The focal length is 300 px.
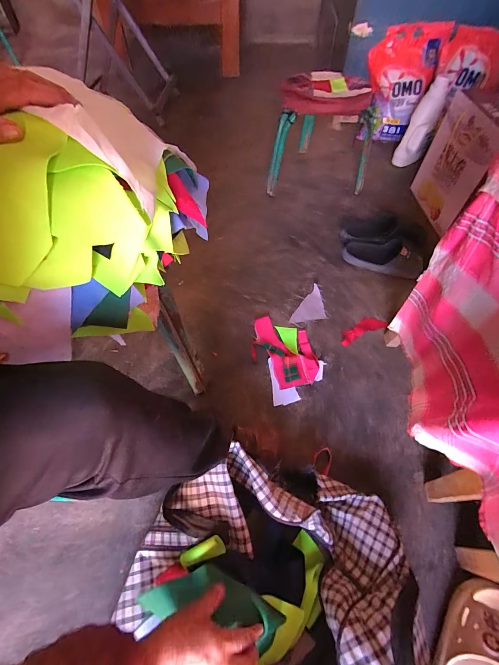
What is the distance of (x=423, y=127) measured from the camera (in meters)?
1.138

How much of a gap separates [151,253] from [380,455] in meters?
0.597

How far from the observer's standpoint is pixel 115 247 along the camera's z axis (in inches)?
11.68

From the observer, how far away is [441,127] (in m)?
0.980

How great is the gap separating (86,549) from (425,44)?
1875 mm

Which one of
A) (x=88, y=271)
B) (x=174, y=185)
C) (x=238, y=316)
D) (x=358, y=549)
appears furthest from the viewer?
(x=238, y=316)

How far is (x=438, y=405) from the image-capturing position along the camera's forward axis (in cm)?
46.3

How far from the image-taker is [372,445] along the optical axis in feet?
2.093

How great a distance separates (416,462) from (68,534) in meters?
0.690

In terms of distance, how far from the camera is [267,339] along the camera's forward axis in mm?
763

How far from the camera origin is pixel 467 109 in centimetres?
84.3

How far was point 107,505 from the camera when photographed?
568 millimetres

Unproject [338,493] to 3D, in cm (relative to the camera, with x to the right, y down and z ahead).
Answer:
(15.9, 28.8, 53.6)

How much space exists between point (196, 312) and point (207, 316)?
33 millimetres

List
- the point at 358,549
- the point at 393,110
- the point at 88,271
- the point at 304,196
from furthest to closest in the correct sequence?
the point at 393,110 → the point at 304,196 → the point at 358,549 → the point at 88,271

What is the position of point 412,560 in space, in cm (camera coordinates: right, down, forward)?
(29.6, 41.2, 54.1)

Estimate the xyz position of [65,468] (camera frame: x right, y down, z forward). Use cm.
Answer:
(-14.8, 11.0, 24.1)

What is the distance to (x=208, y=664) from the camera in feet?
1.087

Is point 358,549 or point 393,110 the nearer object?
point 358,549

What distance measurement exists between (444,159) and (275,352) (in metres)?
0.850

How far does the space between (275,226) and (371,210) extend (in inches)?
14.49

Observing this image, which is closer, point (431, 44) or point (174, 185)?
point (174, 185)

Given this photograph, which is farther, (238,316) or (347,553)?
(238,316)
